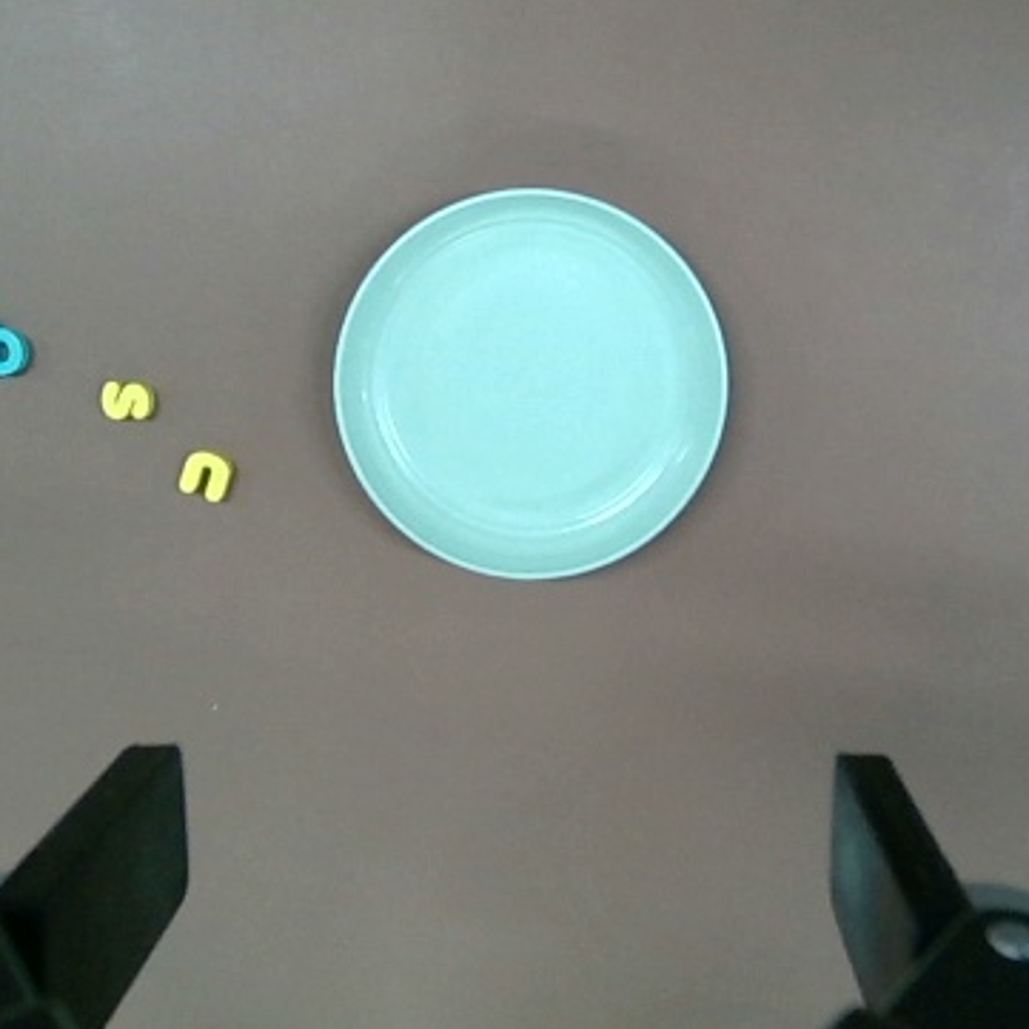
Can the hand, opened 0.4 meters, get around the green plate at (531, 383)? Return JSON. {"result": true}
How far off is the green plate at (531, 383) from whoever took this picture? Measure in metres. Return JSON. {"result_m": 0.577}
